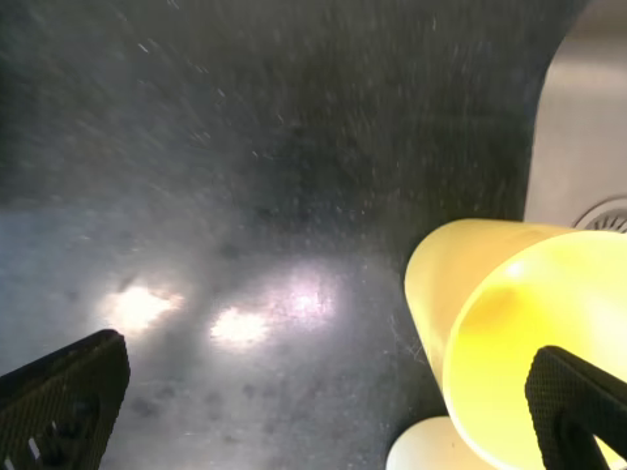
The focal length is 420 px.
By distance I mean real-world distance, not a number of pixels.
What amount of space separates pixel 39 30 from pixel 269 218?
124 mm

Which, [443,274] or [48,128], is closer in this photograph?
[443,274]

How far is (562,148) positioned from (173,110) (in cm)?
18.2

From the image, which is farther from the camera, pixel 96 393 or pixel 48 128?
pixel 48 128

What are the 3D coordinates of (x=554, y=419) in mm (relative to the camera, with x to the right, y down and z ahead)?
(50, 38, 88)

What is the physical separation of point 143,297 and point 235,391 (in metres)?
0.064

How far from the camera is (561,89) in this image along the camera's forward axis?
20.1 centimetres

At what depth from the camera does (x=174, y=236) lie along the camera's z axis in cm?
19.2

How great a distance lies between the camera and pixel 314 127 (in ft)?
0.629

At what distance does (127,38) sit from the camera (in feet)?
0.583

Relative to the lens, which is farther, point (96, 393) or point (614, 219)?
point (614, 219)

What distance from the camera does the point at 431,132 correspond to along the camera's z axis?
19.7 cm

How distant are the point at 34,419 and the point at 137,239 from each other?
0.435 ft

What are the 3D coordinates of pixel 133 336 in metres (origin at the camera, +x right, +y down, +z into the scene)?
(-0.085, 0.048, 0.198)

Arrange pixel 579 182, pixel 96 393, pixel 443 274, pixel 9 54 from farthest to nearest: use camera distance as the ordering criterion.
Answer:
pixel 579 182 > pixel 9 54 > pixel 443 274 > pixel 96 393

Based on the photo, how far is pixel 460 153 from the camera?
20.0cm

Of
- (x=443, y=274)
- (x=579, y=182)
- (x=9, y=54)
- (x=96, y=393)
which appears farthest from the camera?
(x=579, y=182)

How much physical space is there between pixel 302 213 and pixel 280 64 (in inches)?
2.63

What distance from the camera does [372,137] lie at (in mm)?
195

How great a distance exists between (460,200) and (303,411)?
5.13 inches

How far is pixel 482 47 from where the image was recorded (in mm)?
194

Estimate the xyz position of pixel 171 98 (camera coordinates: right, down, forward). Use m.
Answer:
(-0.062, -0.060, 0.183)

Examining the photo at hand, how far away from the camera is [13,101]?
0.177 m
